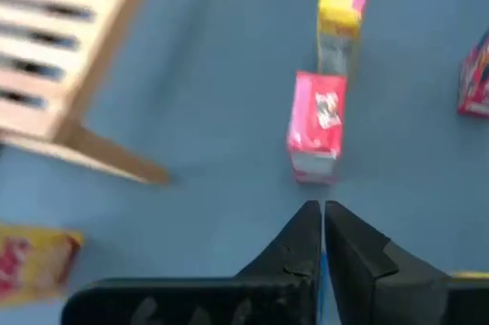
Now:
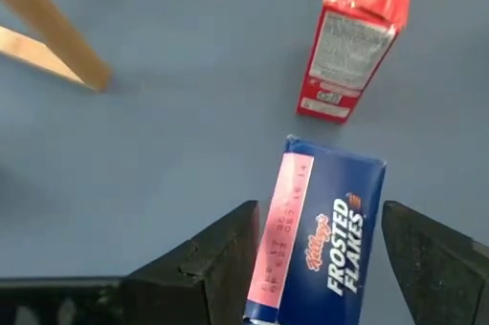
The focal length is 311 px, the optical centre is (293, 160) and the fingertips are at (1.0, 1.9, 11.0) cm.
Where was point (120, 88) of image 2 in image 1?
[174, 182]
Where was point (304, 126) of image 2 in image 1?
[303, 188]
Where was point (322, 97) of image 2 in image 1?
[310, 176]
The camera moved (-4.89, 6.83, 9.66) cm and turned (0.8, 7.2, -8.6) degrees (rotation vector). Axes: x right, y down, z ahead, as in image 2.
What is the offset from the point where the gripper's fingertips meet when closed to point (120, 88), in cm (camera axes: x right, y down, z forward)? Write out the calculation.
In image 1: (174, 182)
Lens distortion: small
Without the rotation = (174, 182) rotated by (-0.8, -7.2, 8.6) degrees = (124, 166)
Shift in y = 166 - 88 = 78 px
Pixels from centre = 166 - 160 = 6 px
Depth = (focal length · move down - pixels from centre · move ahead) / shift = (311 · 6.83 - 6 · 9.66) / 78 = (2124.13 - 57.96) / 78 = 2066.17 / 78 = 26.5 cm
Right of the camera ≈ -15.0 cm
Down from the camera ≈ -6.2 cm
Offset = (right, down, depth) - fingertips = (-15.0, -6.2, 26.5) - (1.0, 1.9, 11.0) = (-16.0, -8.1, 15.5) cm
Is that point where the fingertips would close? no
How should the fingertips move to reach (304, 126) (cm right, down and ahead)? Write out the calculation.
In image 1: (303, 188)
Lens distortion: small
Without the rotation = (303, 188) rotated by (-0.8, -7.2, 8.6) degrees = (259, 191)
Shift in y = 191 - 126 = 65 px
Pixels from centre = 191 - 160 = 31 px
Depth = (focal length · move down - pixels from centre · move ahead) / shift = (311 · 6.83 - 31 · 9.66) / 65 = (2124.13 - 299.46) / 65 = 1824.67 / 65 = 28.1 cm
Right of the camera = (x - centre x) · depth / focal length = (304 - 293) · 28.1 / 311 = 1.0 cm
Down from the camera = (y - centre y) · depth / focal length = (126 - 160) · 28.1 / 311 = -3.1 cm
Offset = (right, down, depth) - fingertips = (1.0, -3.1, 28.1) - (1.0, 1.9, 11.0) = (0.0, -5.0, 17.1) cm
Is that point where the fingertips would close? no
